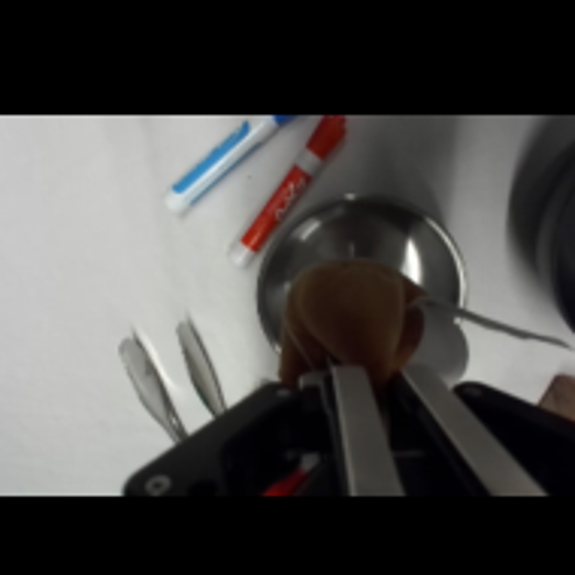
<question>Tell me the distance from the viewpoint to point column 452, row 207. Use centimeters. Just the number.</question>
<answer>26.5</answer>
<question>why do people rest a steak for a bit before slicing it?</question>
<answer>so it keeps more of its juices</answer>
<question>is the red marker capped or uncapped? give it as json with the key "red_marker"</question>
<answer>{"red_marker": "capped"}</answer>
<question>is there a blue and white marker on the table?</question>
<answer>yes, there's a blue and white marker lying near the top of the view.</answer>
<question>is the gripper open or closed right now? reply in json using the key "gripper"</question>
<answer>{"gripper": "open"}</answer>
